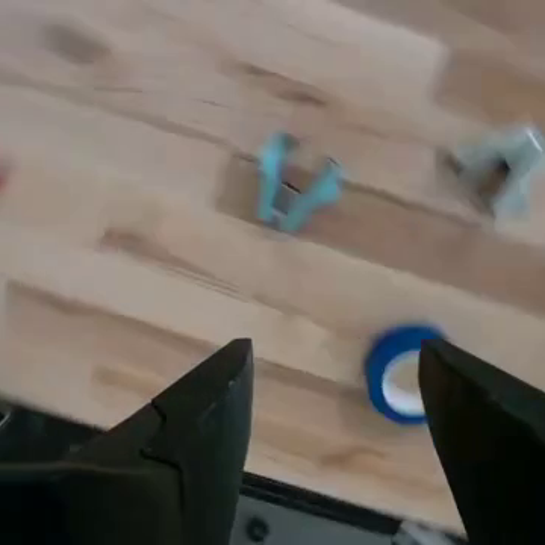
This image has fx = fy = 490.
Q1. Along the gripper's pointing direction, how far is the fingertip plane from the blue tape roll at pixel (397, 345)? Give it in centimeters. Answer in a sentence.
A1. The forward distance from the fingertips along the approach axis to the blue tape roll at pixel (397, 345) is 19.4 centimeters.

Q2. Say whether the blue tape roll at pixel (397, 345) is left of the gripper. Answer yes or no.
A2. no

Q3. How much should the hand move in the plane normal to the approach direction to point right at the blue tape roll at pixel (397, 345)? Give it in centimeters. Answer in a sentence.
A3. To line the gripper up with the blue tape roll at pixel (397, 345) in its own frame, it should move 5.7 centimeters right and 10.6 centimeters down.

